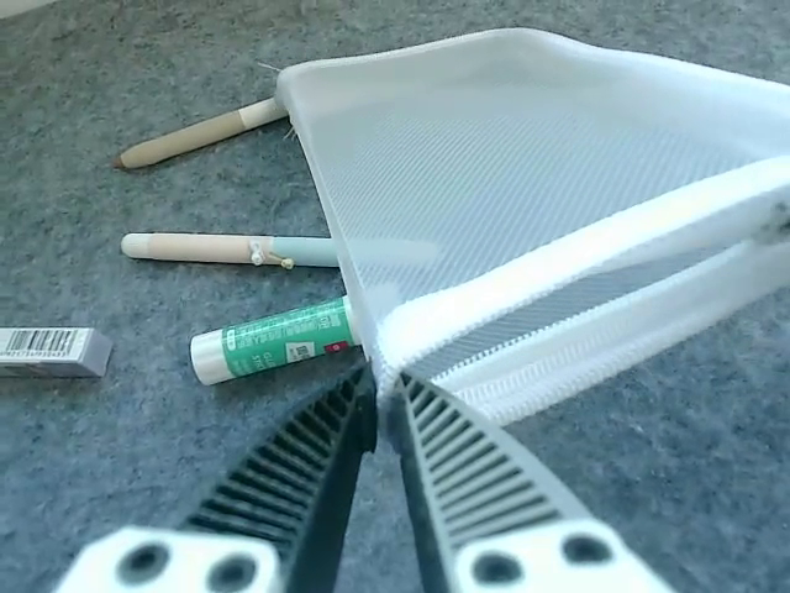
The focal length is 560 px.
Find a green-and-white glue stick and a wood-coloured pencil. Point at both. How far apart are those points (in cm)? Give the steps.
Green-and-white glue stick: at (273, 340), depth ≈ 20.1 cm
Wood-coloured pencil: at (199, 135), depth ≈ 26.9 cm
Difference across the image ≈ 10.6 cm
Depth difference = 26.9 − 20.1 = 6.8 cm
Total distance = √(difference across the image² + depth difference²) = √(10.6² + 6.8²) = 12.6 cm
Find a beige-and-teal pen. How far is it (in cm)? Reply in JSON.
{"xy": [224, 247], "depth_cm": 23.1}
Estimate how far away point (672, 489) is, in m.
0.183
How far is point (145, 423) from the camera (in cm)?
20.7
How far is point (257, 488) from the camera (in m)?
0.092
